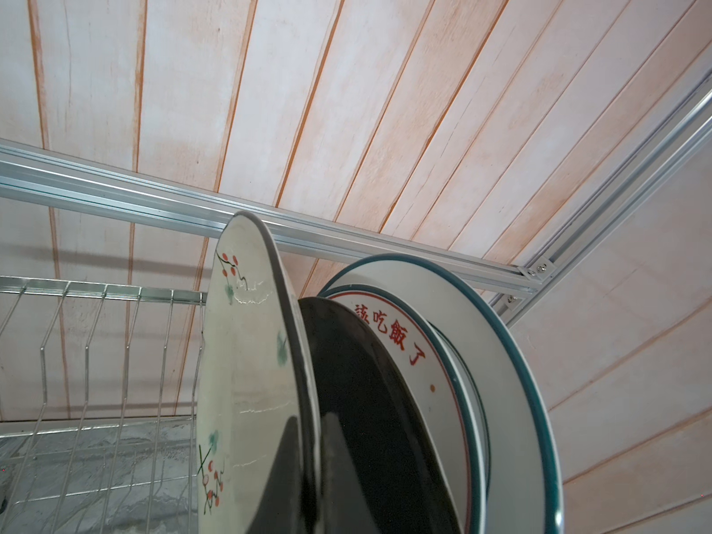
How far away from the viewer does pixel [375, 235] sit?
Roughly 396 mm.
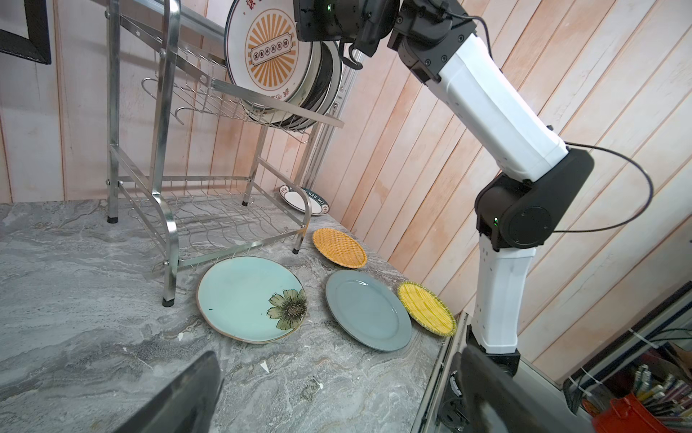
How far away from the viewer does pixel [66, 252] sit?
Roughly 385 mm.
